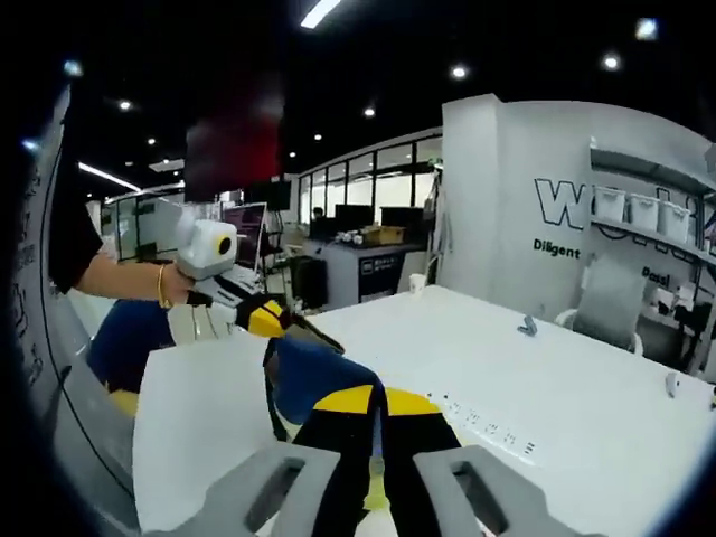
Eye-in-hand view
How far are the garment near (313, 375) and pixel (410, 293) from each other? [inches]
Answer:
24.4in
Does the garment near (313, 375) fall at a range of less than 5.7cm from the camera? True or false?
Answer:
false
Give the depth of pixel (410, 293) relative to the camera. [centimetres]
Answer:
73.1cm
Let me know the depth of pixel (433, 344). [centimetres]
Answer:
48.4cm
